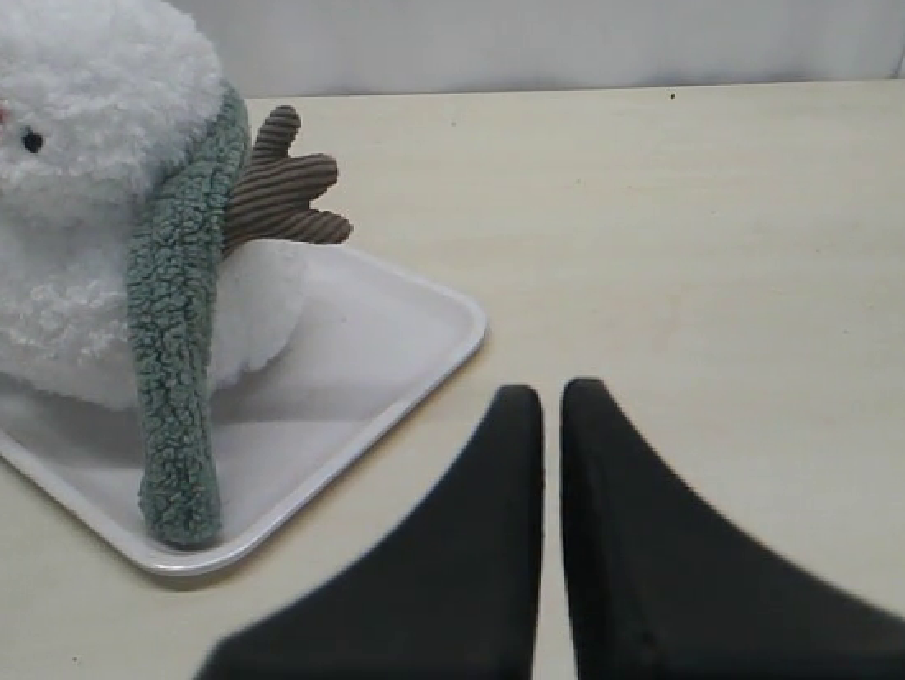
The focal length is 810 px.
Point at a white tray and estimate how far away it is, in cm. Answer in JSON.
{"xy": [382, 335], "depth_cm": 42.6}
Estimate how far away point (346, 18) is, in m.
0.67
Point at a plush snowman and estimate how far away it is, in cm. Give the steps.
Pixel: (148, 264)
Endpoints: (171, 5), (171, 544)
Span in the image = 544 − 5 = 539 px
Real span ≈ 21.2 cm
Depth = focal length × real span ÷ span in the image = 810 × 21.2 ÷ 539 = 31.9 cm
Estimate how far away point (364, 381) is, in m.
0.40
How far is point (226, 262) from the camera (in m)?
0.34
